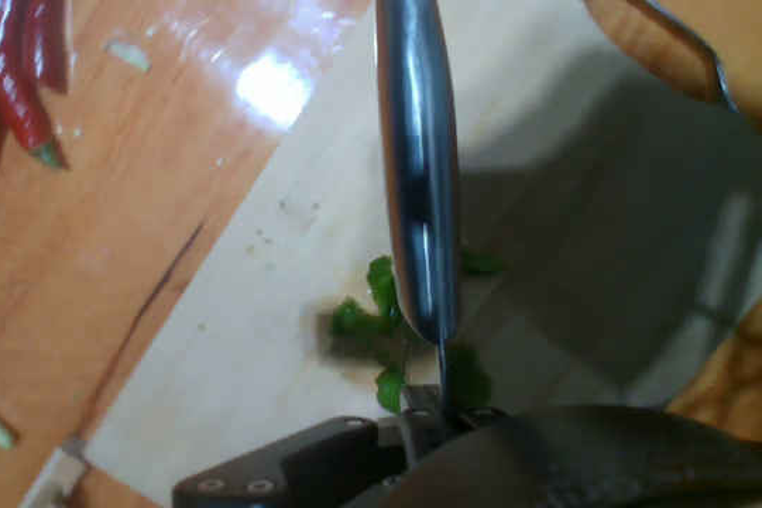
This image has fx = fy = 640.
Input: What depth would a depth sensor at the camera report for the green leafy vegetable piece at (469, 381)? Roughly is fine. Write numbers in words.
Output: Three hundred twenty-three millimetres
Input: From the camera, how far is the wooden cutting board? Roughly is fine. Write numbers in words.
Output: Three hundred fifteen millimetres
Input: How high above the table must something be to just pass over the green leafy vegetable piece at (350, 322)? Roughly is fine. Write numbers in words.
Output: Seventeen millimetres
